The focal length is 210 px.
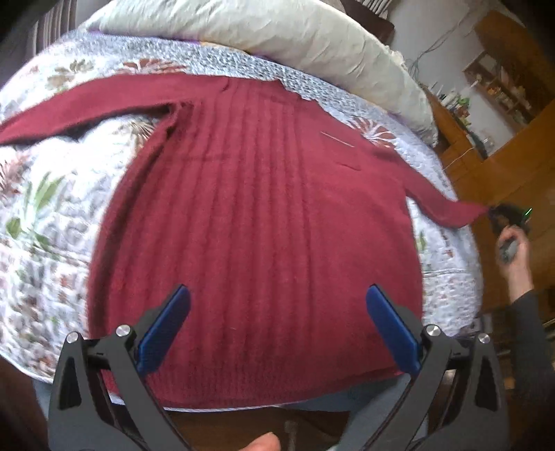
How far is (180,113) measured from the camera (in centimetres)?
25.7

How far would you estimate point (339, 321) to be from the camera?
224 millimetres

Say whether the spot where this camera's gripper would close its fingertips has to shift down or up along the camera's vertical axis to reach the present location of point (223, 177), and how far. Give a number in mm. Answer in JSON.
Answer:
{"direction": "up", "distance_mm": 96}

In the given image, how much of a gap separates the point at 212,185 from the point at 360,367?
29.9cm

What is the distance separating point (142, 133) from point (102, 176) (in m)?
0.080

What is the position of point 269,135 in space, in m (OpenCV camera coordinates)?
(-0.014, -0.151, 0.321)

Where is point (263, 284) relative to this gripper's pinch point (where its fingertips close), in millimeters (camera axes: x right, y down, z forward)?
(-14, 20, 73)

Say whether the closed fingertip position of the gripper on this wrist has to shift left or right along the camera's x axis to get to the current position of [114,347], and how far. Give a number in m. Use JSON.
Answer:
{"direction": "left", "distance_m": 0.061}

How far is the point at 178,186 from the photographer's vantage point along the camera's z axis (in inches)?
8.26

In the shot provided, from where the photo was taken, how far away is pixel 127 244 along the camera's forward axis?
160mm

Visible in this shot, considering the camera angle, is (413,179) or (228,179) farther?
(413,179)

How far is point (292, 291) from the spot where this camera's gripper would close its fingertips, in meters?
0.090

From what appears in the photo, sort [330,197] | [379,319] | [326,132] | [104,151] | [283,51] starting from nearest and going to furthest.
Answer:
[379,319], [104,151], [330,197], [326,132], [283,51]

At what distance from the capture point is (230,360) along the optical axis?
6.46 inches

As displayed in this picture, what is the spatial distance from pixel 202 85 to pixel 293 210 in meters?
0.298

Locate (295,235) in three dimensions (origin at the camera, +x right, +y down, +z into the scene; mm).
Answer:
(19, 7, 247)

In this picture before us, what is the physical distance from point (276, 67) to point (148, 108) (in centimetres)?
44.6

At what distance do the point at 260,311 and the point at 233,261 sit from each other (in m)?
0.055

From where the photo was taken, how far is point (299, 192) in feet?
0.925

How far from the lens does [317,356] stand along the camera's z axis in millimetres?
200

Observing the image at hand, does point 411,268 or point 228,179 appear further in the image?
point 411,268

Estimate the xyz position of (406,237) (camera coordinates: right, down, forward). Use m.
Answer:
(0.223, 0.016, 0.325)

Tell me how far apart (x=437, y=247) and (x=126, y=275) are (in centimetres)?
57.3

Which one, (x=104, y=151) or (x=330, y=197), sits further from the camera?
(x=330, y=197)

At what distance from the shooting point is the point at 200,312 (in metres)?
0.167

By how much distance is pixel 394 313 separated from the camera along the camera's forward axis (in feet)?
0.265

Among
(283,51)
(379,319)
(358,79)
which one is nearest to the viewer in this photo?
(379,319)
